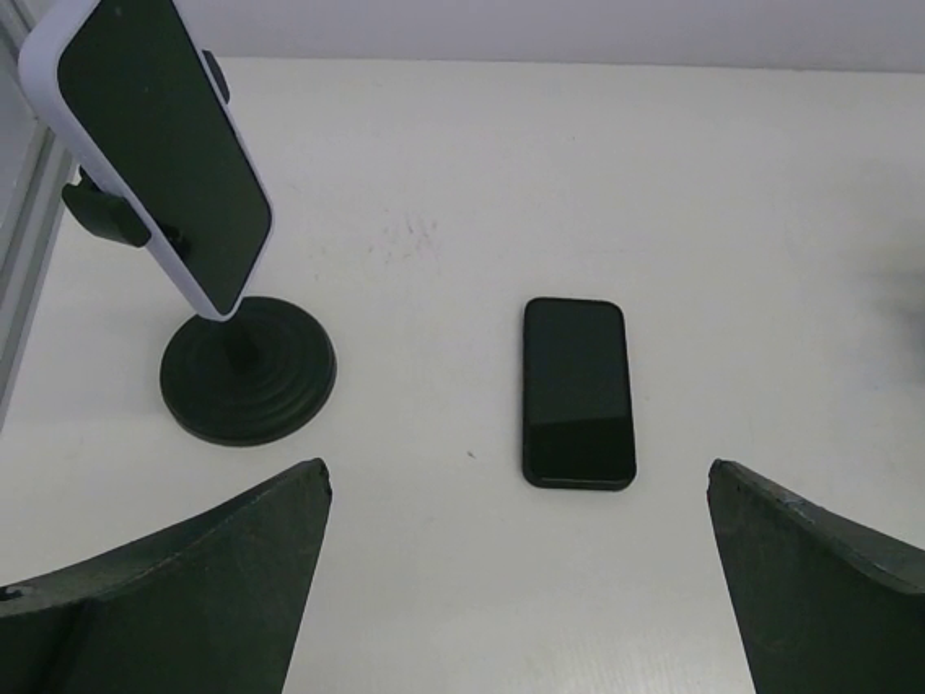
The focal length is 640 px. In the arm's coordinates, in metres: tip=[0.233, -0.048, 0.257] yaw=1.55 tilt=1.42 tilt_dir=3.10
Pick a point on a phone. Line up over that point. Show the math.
Phone: at (165, 147)
Where the gripper would land: (474, 651)
Offset right in the image ≈ -0.141 m
Offset up in the image ≈ 0.159 m
Image right, in the arm's axes = (cos(yaw), sin(yaw)) = (cos(1.55), sin(1.55)) = (0.021, 1.000)
Image up, in the arm's axes = (-sin(yaw), cos(yaw)) = (-1.000, 0.021)
Move = offset right * image right + offset up * image up = -0.141 * (0.021, 1.000) + 0.159 * (-1.000, 0.021) = (-0.162, -0.138) m
Goal = tip + move = (0.233, -0.048) + (-0.162, -0.138) = (0.071, -0.186) m
Distance to move = sqrt((-0.162)^2 + (-0.138)^2) = 0.213 m
Lined up to begin with (within 0.02 m)? 0.213 >= 0.02, so no
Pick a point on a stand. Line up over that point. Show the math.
Stand: at (249, 372)
Where the gripper would land: (474, 651)
Offset right in the image ≈ -0.157 m
Offset up in the image ≈ 0.169 m
Image right, in the arm's axes = (cos(yaw), sin(yaw)) = (cos(1.55), sin(1.55)) = (0.021, 1.000)
Image up, in the arm's axes = (-sin(yaw), cos(yaw)) = (-1.000, 0.021)
Move = offset right * image right + offset up * image up = -0.157 * (0.021, 1.000) + 0.169 * (-1.000, 0.021) = (-0.172, -0.153) m
Goal = tip + move = (0.233, -0.048) + (-0.172, -0.153) = (0.061, -0.201) m
Distance to move = sqrt((-0.172)^2 + (-0.153)^2) = 0.230 m
Lined up to begin with (within 0.02 m)? 0.230 >= 0.02, so no
